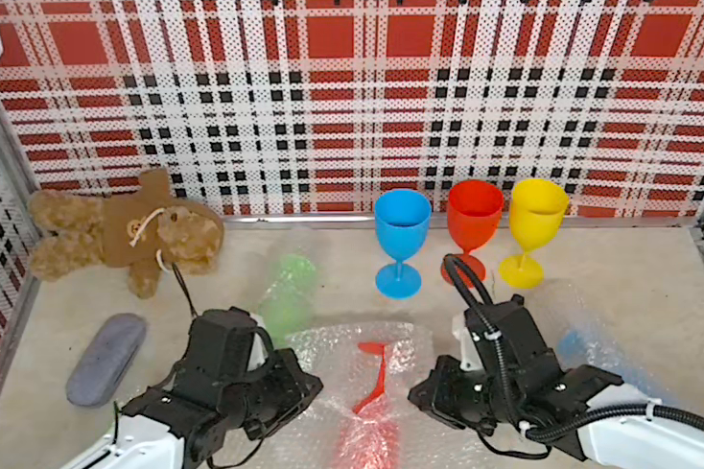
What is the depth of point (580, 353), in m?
0.974
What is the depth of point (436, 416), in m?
0.790
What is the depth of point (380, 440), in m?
0.828
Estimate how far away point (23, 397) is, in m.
1.019
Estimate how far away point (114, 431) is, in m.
0.578
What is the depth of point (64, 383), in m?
1.006
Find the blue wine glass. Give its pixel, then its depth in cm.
(398, 280), 114.6 cm
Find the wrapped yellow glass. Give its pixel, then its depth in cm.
(533, 226), 105.3 cm
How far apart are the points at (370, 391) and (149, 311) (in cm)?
43.4
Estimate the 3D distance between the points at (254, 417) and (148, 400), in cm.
13.4
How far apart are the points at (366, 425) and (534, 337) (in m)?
0.246
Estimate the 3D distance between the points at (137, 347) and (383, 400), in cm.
40.8
